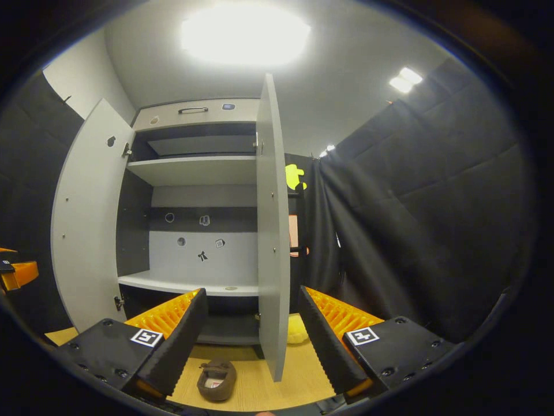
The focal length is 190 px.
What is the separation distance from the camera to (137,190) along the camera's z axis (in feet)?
1.887

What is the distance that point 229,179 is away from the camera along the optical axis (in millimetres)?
755

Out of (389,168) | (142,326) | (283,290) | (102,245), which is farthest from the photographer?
(389,168)

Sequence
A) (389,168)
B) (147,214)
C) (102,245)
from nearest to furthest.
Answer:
(102,245) → (147,214) → (389,168)

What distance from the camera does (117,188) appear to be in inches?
16.88

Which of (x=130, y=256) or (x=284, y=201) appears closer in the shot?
(x=284, y=201)

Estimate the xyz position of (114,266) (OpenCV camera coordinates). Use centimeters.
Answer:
(-50.0, 20.7, 37.9)

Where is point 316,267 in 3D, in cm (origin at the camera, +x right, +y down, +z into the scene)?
(27.8, 45.5, 117.2)

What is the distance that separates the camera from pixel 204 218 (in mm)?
751

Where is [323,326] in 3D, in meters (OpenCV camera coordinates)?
(0.029, 0.075, 0.082)

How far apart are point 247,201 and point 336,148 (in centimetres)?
95.1

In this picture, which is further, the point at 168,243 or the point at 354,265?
the point at 354,265

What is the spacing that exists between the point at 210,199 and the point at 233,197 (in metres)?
0.105

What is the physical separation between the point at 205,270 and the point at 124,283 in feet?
1.174

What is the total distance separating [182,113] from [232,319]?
0.924m

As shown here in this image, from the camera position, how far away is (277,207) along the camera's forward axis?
26.5cm

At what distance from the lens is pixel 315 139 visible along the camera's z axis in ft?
5.436

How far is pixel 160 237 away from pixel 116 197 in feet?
1.047

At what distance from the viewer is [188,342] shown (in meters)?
0.073

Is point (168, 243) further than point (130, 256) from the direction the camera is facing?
Yes

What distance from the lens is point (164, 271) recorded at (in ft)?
2.128

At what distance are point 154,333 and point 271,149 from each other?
31.6 centimetres

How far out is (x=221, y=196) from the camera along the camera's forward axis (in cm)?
79.1
